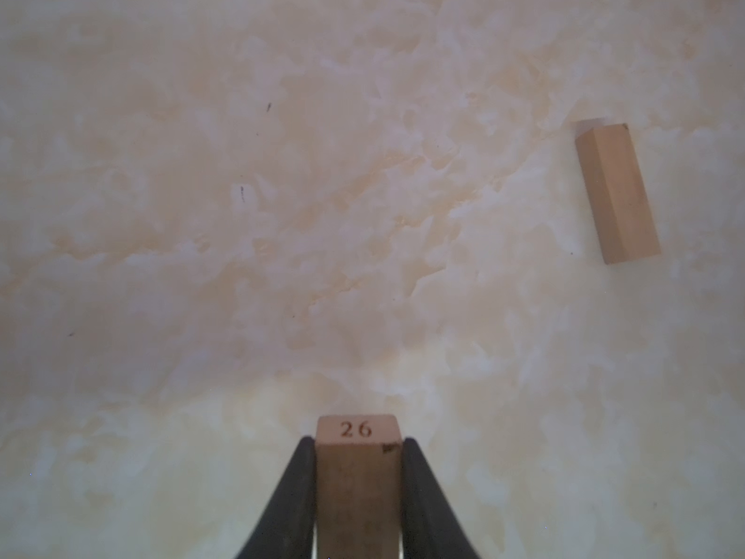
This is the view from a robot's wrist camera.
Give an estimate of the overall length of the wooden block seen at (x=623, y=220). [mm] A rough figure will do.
75 mm

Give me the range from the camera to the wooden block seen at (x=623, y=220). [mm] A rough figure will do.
181 mm

